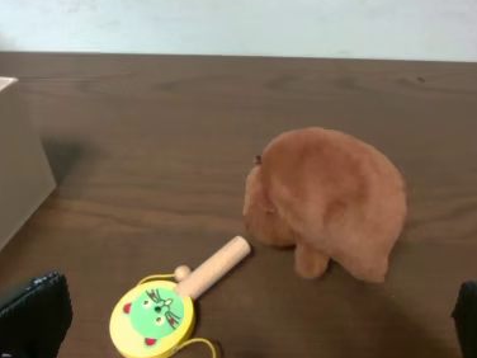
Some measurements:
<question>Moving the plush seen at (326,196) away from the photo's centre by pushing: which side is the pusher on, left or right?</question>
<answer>Left.</answer>
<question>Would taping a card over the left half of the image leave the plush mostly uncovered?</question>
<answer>Yes.</answer>
